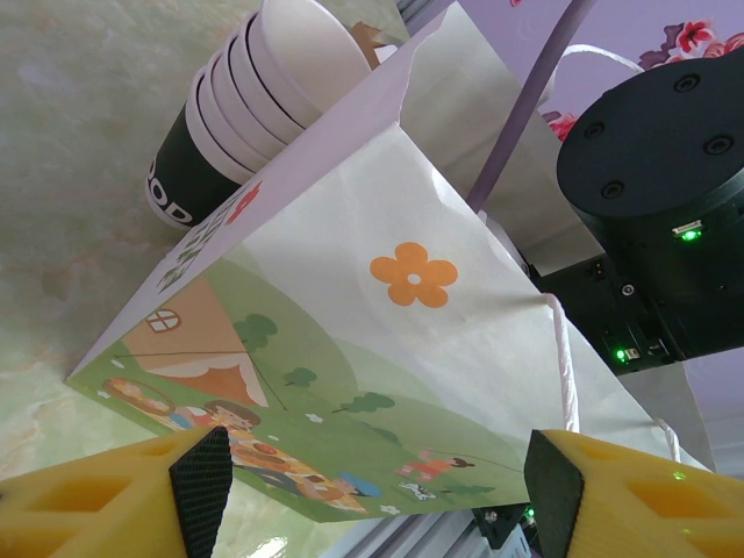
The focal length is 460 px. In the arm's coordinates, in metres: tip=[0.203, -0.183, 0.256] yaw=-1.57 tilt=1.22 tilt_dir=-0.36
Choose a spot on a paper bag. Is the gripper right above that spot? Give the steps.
Paper bag: at (384, 383)
Going straight down, the gripper lands at: (63, 503)
Error right in the image ≈ 0.054 m
Error up in the image ≈ 0.035 m
Image right, in the arm's axes = (cos(yaw), sin(yaw)) = (cos(-1.57), sin(-1.57)) = (0.001, -1.000)
Image up, in the arm's axes = (-sin(yaw), cos(yaw)) = (1.000, 0.001)
Move = error right × image right + error up × image up = 0.054 × (0.001, -1.000) + 0.035 × (1.000, 0.001) = (0.035, -0.054) m
New position = tip + move = (0.203, -0.183) + (0.035, -0.054) = (0.238, -0.237) m
Distance to move = √(0.035² + (-0.054)²) = 0.064 m
Lined up (within 0.02 m)? 0.064 ≥ 0.02, so no
